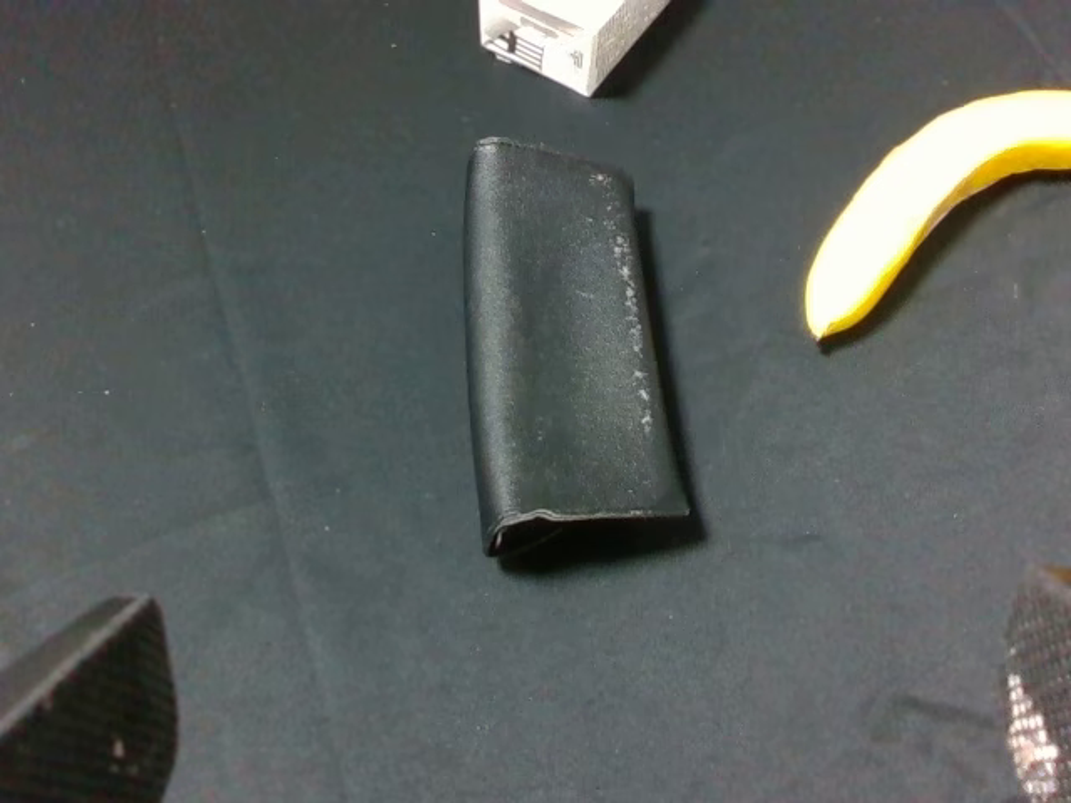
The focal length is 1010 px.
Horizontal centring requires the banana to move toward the left.
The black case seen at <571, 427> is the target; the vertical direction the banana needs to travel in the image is down.
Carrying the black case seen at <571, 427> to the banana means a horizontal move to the right in the frame.
